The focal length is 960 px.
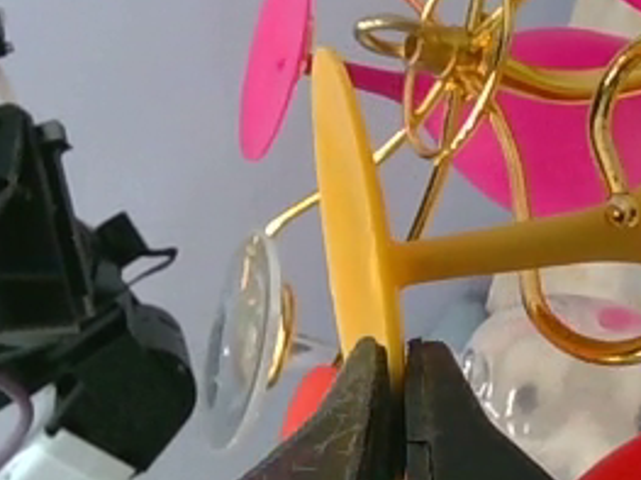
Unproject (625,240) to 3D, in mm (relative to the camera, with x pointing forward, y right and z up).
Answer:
(147, 48, 0)

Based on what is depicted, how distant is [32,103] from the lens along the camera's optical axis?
81.3 centimetres

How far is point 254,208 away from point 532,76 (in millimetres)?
641

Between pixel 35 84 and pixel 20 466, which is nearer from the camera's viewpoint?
pixel 20 466

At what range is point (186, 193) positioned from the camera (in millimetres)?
861

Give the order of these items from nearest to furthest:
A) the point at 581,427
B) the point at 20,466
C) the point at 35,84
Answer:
1. the point at 581,427
2. the point at 20,466
3. the point at 35,84

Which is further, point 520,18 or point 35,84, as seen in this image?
point 520,18

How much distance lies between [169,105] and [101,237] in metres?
0.342

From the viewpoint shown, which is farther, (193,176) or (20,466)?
(193,176)

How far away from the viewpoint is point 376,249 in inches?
5.61

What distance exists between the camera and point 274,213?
0.885 meters

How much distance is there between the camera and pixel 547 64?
336 mm

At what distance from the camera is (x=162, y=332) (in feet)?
1.762

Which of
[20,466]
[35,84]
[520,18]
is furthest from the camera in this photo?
[520,18]

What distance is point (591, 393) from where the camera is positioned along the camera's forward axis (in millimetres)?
317

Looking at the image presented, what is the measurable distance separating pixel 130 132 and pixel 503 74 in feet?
2.080

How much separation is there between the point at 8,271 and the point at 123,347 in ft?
0.366

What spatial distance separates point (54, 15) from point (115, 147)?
0.117 meters

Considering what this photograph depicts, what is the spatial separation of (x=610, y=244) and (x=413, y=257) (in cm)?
3.2

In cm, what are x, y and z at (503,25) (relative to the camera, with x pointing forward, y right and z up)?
(23.0, 4.5, 5.3)

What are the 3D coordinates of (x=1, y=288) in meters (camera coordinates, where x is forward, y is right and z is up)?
(0.396, -0.125, -0.019)

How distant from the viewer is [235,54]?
0.842 m

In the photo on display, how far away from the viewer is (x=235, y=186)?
87.0 centimetres
